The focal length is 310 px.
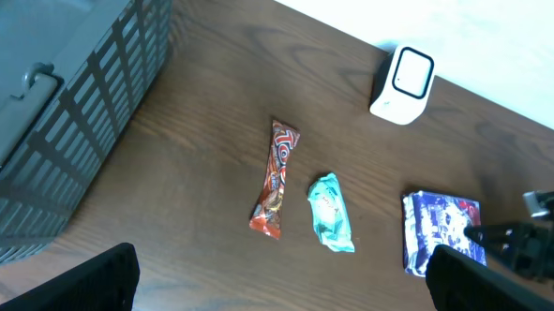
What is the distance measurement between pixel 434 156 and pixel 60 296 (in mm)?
640

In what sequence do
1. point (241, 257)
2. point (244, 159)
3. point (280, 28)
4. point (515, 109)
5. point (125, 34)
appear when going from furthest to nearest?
1. point (515, 109)
2. point (280, 28)
3. point (244, 159)
4. point (241, 257)
5. point (125, 34)

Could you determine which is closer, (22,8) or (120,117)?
(120,117)

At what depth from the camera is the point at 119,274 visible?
90mm

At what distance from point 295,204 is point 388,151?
0.215 m

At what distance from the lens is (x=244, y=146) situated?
19.55 inches

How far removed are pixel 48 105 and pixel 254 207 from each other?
0.310 metres

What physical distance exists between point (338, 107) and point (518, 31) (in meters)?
0.340

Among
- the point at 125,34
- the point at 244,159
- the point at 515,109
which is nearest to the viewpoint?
the point at 125,34

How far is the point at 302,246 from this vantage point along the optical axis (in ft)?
1.546

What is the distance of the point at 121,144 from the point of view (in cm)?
44.6

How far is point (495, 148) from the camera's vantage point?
0.647 m

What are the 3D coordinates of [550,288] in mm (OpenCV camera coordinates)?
(522, 255, 571)

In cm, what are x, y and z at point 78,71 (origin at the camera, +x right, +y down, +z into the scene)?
(-14.8, -6.2, 22.5)

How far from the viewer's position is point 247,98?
525 millimetres

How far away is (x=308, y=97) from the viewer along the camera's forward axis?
22.05 inches

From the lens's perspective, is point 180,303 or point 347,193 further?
point 347,193

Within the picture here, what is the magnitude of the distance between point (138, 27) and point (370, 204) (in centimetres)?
43.0

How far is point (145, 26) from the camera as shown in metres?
0.323

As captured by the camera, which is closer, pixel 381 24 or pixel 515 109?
pixel 381 24

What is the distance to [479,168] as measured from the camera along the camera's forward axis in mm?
618

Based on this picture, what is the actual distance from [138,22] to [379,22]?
1.534 ft

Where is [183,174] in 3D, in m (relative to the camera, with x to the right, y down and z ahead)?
(-0.140, 0.029, 0.457)
